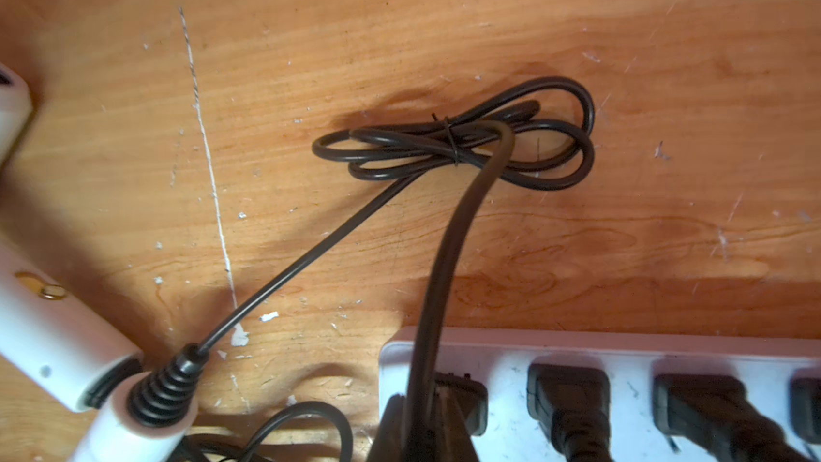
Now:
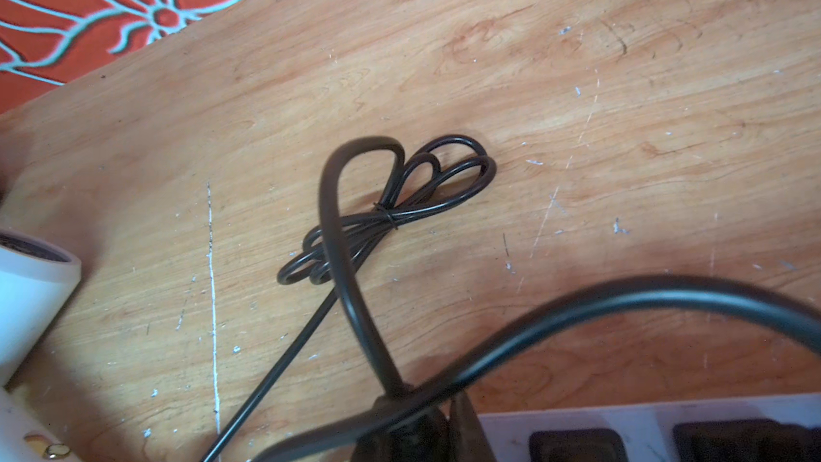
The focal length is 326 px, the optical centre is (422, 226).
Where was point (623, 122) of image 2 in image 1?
[706, 24]
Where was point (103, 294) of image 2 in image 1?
[72, 132]
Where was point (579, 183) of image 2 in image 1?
[634, 93]
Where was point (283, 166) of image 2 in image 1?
[280, 1]
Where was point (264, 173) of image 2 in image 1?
[255, 7]
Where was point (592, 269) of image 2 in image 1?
[620, 191]
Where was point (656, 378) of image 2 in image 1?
[648, 296]
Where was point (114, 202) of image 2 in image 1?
[54, 11]
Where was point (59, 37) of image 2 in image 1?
out of view
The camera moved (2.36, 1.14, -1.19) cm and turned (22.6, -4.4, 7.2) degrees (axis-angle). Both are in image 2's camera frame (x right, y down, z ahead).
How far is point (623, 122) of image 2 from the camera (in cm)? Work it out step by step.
Same point in image 1: (706, 24)
Lens distortion: small, but non-square pixels can throw off triangulation
Depth ≈ 16.6 cm
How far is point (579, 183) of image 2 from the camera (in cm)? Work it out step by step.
Same point in image 1: (634, 93)
Lens distortion: small, but non-square pixels can throw off triangulation
Depth ≈ 16.1 cm
